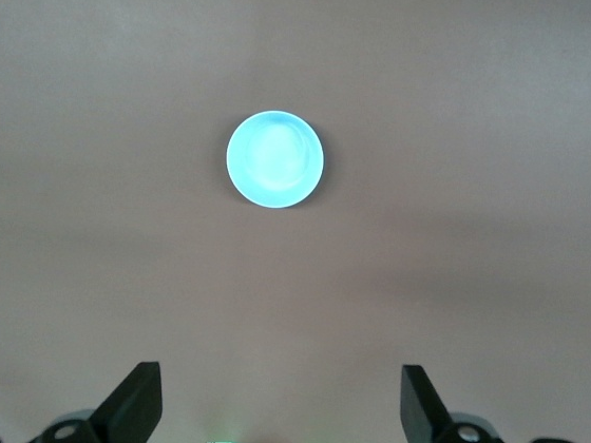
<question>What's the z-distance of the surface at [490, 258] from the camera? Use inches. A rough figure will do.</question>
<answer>23 inches</answer>
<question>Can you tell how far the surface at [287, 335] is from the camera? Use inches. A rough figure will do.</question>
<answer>25 inches</answer>
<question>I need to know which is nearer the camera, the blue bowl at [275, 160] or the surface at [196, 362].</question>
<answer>the blue bowl at [275, 160]</answer>
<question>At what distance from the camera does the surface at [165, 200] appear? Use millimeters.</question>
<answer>570 millimeters</answer>
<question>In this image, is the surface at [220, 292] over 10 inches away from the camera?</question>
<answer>yep</answer>
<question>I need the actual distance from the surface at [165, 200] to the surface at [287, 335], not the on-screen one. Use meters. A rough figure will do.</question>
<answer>0.27 meters</answer>
